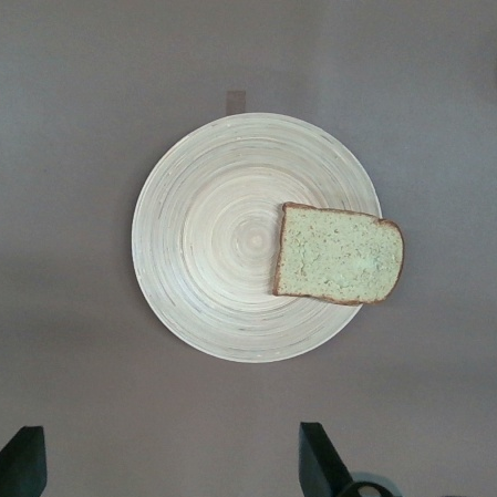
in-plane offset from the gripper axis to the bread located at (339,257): 173 mm right, then 47 mm up
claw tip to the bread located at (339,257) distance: 392 mm
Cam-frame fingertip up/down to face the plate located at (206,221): Up
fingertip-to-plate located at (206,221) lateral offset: 16 mm right
